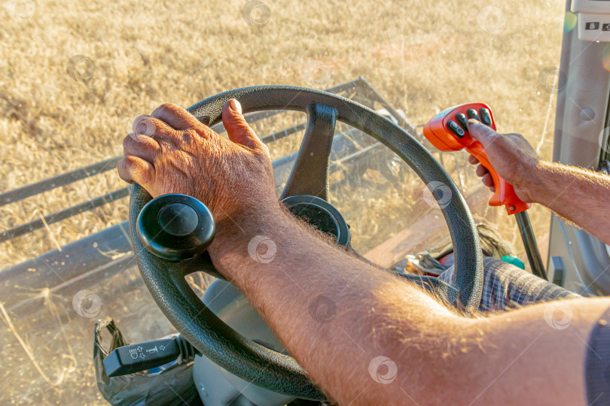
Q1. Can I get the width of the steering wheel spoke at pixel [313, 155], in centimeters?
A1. Approximately 3.7 cm.

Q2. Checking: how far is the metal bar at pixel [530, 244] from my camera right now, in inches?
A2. I'd say 37.4 in.

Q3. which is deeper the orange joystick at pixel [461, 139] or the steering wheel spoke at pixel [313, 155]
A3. The orange joystick, it's more distant.

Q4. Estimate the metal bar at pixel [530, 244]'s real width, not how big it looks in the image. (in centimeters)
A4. I'd estimate 1.9 cm.

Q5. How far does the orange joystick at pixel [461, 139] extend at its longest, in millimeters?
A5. around 173 mm

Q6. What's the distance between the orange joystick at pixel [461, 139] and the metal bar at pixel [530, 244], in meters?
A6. Just about 0.213 m.

